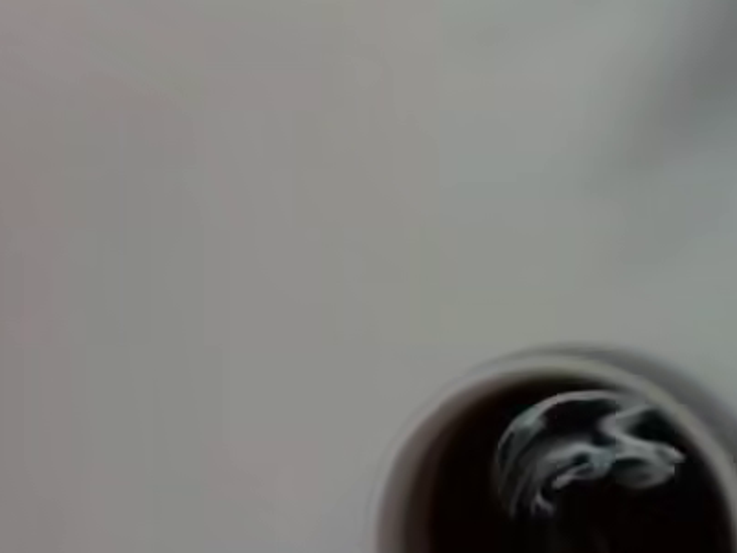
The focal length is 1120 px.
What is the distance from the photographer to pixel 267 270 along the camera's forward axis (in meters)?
0.348

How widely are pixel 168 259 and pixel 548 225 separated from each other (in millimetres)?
121

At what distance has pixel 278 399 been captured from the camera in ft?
1.118

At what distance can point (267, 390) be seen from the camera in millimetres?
342

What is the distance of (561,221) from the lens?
32.1cm

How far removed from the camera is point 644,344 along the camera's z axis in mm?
309

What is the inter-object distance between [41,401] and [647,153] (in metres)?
0.205

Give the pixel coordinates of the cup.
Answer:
(570,539)

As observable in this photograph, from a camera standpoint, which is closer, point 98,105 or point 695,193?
point 695,193

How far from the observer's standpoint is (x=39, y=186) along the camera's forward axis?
0.378 meters

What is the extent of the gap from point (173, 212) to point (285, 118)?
4.7 cm

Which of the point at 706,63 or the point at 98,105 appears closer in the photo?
the point at 706,63

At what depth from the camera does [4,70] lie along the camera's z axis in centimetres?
38.8

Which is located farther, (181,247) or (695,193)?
(181,247)

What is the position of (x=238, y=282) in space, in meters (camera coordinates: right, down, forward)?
(-0.040, 0.002, 0.351)

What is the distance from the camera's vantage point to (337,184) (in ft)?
1.131

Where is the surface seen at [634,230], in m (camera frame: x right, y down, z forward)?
(0.075, -0.013, 0.314)

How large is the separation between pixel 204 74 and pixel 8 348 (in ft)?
0.360
